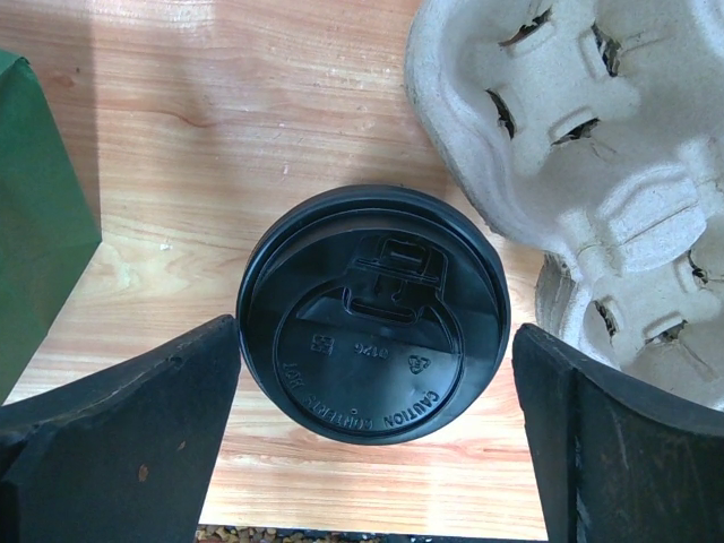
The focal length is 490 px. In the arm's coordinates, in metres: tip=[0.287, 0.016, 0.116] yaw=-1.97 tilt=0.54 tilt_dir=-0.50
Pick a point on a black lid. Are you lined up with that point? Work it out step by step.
Black lid: pixel (373, 300)
Where the gripper would land: (375, 327)
Gap right in the picture ≈ -0.001 m
Gap up in the picture ≈ 0.009 m
Picture right, in the arm's axes = (cos(yaw), sin(yaw)) = (cos(-1.97), sin(-1.97)) = (-0.389, -0.921)
Picture up, in the arm's axes = (-sin(yaw), cos(yaw)) = (0.921, -0.389)
Move = gap right · picture right + gap up · picture up = -0.001 · (-0.389, -0.921) + 0.009 · (0.921, -0.389) = (0.009, -0.003) m
New position = tip + move = (0.287, 0.016) + (0.009, -0.003) = (0.296, 0.013) m
Distance to move = √(0.009² + (-0.003)²) = 0.009 m
Lined up (within 0.02 m)? 0.009 < 0.02, so yes
